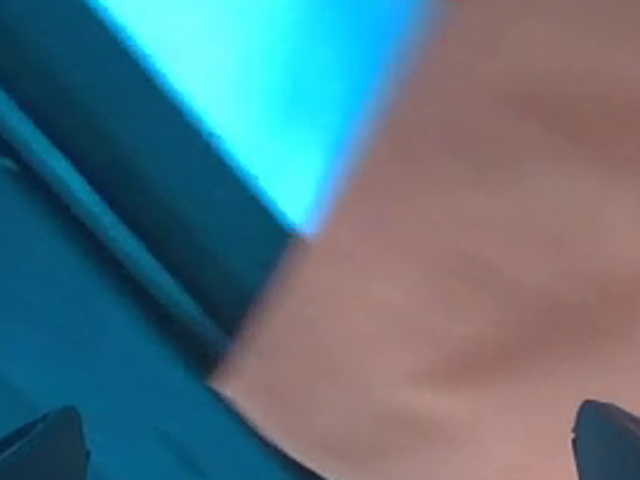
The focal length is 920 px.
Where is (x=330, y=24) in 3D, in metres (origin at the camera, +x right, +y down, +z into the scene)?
(0.002, -0.040, 0.175)

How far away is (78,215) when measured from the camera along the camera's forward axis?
19.4cm

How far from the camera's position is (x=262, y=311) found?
197 millimetres

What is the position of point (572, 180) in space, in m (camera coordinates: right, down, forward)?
(0.049, -0.012, 0.180)

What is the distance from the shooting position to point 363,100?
179 millimetres

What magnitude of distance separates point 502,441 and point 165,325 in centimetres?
7.9

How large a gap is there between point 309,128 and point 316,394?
0.195 feet

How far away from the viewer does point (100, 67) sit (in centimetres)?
18.3

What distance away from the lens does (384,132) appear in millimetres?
181

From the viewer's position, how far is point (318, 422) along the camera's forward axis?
205 mm

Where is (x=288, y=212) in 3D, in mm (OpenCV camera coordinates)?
(-6, -5, 189)

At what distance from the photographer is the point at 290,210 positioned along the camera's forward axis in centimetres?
18.9

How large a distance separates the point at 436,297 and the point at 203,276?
1.95 inches

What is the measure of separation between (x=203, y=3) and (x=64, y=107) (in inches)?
1.40

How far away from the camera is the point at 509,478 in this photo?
0.204 metres

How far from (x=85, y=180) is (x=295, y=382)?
0.062 metres

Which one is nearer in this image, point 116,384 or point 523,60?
point 523,60

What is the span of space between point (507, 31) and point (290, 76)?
4.1 cm

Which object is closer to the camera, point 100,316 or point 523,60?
point 523,60

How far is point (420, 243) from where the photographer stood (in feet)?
0.618
